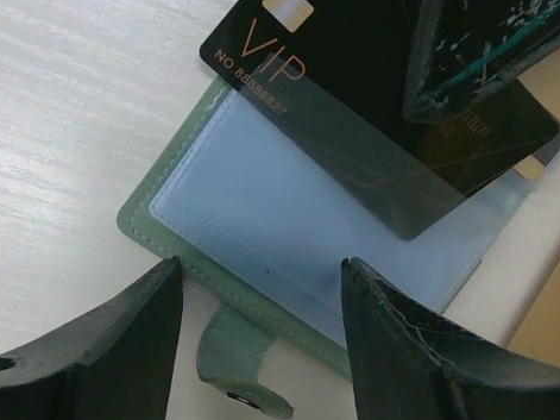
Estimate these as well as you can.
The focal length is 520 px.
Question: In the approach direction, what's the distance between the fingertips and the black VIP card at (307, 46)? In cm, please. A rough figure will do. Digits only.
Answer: 4

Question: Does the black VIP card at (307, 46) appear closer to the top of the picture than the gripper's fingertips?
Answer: yes

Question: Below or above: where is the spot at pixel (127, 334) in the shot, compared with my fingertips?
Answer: below

